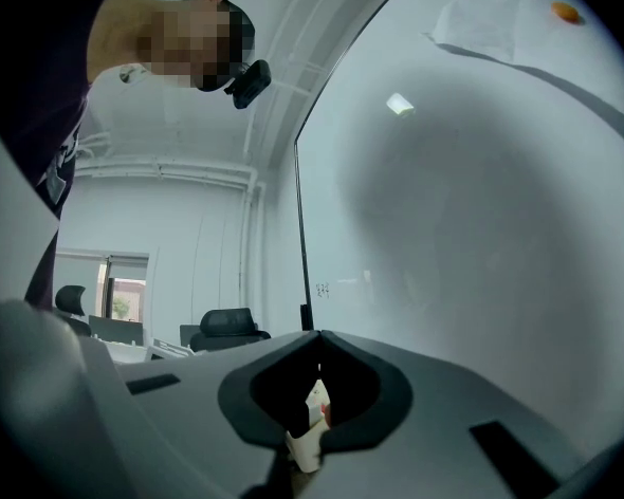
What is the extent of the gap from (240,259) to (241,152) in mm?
1673

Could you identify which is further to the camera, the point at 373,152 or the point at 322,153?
the point at 322,153

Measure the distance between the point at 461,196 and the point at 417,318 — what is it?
0.115m

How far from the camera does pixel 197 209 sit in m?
1.901

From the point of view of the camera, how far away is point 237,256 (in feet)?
6.234

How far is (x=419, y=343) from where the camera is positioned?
0.120 meters

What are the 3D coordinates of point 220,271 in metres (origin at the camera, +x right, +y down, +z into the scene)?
(-1.087, 0.255, 1.760)

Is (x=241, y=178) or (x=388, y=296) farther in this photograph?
(x=241, y=178)

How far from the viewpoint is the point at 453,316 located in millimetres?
97

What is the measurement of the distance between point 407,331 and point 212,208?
245.6cm

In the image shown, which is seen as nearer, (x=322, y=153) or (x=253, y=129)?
(x=322, y=153)

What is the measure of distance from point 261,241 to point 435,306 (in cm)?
211.2

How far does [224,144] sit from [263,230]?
1622 millimetres

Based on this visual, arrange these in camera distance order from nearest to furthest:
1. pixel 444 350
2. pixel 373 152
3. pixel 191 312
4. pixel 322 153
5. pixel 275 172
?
pixel 444 350, pixel 373 152, pixel 322 153, pixel 191 312, pixel 275 172

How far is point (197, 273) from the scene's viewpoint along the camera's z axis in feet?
5.397

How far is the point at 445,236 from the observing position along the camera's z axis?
0.109 m

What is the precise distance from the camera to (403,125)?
0.467 feet

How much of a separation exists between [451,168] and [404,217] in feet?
0.210

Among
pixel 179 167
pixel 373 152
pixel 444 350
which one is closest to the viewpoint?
pixel 444 350

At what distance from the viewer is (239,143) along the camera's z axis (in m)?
2.224

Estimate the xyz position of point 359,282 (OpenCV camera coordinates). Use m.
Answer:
(0.063, 0.045, 0.206)

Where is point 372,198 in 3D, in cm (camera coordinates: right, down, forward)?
(7.7, -6.5, 19.0)

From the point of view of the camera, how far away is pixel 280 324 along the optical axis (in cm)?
167.5
